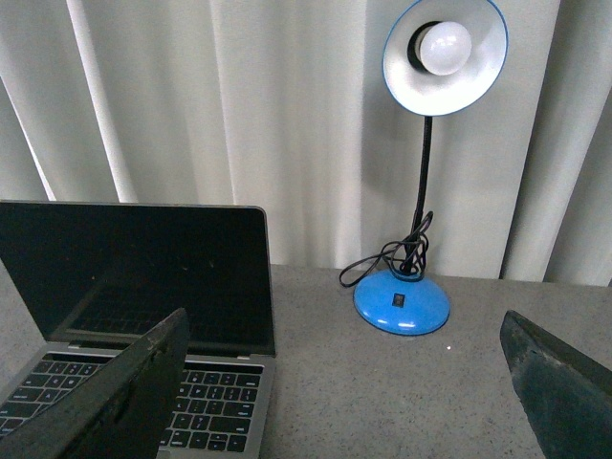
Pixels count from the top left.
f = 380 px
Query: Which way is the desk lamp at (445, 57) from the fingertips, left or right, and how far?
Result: right 123 mm
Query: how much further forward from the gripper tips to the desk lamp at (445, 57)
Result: around 322 mm
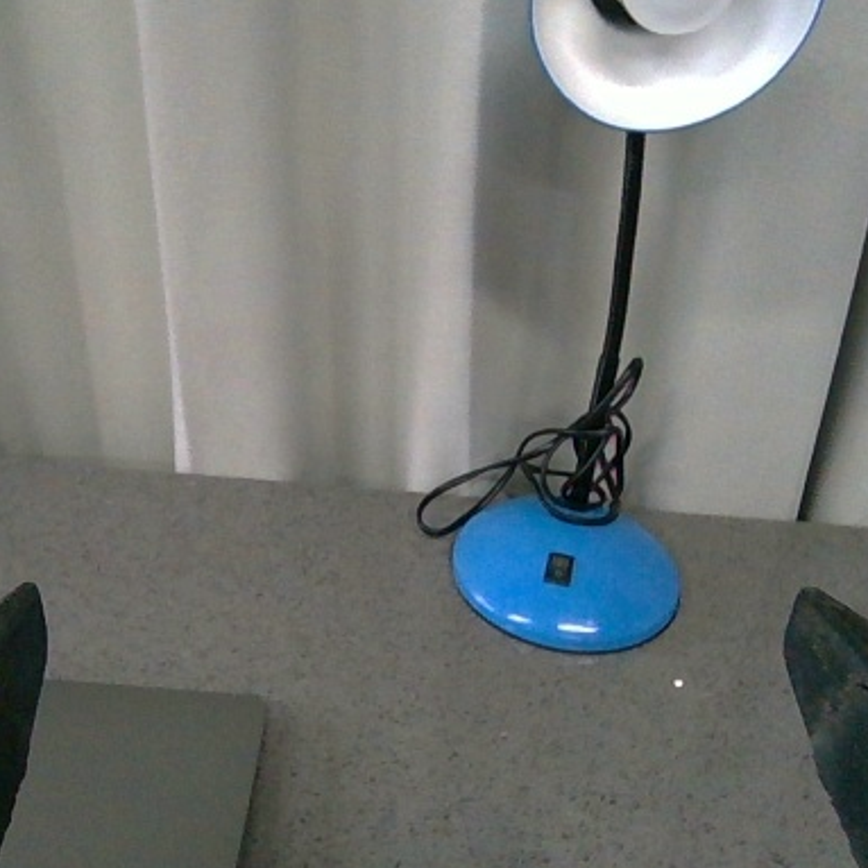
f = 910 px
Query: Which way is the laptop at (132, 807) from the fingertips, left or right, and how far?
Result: left 96 mm
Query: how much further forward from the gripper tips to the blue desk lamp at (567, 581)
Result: around 321 mm
